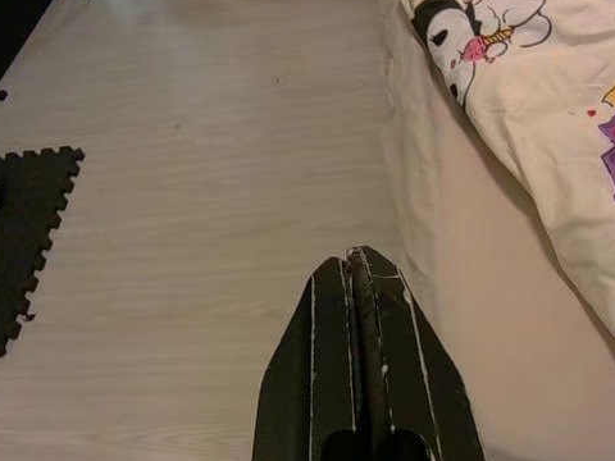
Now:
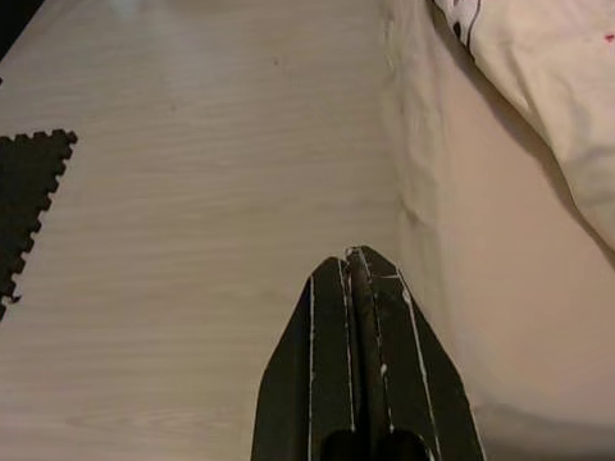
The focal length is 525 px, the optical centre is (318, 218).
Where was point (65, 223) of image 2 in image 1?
[76, 241]
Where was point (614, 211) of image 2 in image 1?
[593, 277]
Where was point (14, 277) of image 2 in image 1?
[28, 295]
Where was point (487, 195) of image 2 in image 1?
[480, 250]
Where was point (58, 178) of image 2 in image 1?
[66, 196]
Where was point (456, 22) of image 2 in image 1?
[453, 84]
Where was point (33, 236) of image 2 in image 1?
[45, 254]
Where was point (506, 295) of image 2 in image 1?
[497, 347]
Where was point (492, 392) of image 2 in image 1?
[484, 437]
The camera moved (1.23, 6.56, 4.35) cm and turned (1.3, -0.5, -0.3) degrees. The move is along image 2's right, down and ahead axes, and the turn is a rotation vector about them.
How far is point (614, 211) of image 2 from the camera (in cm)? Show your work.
Match in image 1: (593, 277)
Lens distortion: small
Corrected for the turn = (593, 277) rotated by (-1.3, 0.5, 0.3) degrees = (599, 291)
Shift in y = 291 − 211 = 80 px
Pixels from centre = 291 − 218 = 73 px
Depth = (focal length × move down − pixels from centre × move ahead) ÷ shift = (525 × 6.56 − 73 × 4.35) ÷ 80 = (3444 − 317.55) ÷ 80 = 3126.45 ÷ 80 = 39.1 cm
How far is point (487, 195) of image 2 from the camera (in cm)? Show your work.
Match in image 1: (480, 250)
Lens distortion: small
Corrected for the turn = (480, 250) rotated by (-1.3, 0.5, 0.3) degrees = (485, 263)
Shift in y = 263 − 195 = 68 px
Pixels from centre = 263 − 218 = 45 px
Depth = (focal length × move down − pixels from centre × move ahead) ÷ shift = (525 × 6.56 − 45 × 4.35) ÷ 68 = (3444 − 195.75) ÷ 68 = 3248.25 ÷ 68 = 47.8 cm
